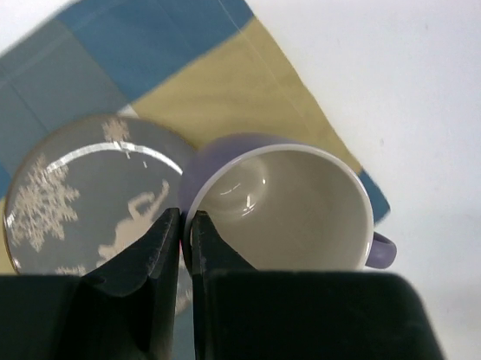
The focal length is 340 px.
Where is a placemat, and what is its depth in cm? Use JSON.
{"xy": [164, 46], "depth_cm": 33.4}
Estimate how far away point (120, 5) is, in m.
0.328
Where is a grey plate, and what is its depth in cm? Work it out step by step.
Location: (93, 187)
Endpoints: (9, 253), (167, 130)
Apparent size = sqrt((167 - 9)^2 + (253 - 130)^2) = 200 px
True size ≈ 19.4 cm
Distance = focal length * true size / apparent size = 340 * 19.4 / 200 = 33.0 cm
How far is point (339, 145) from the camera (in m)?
0.358
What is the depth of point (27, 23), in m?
0.325
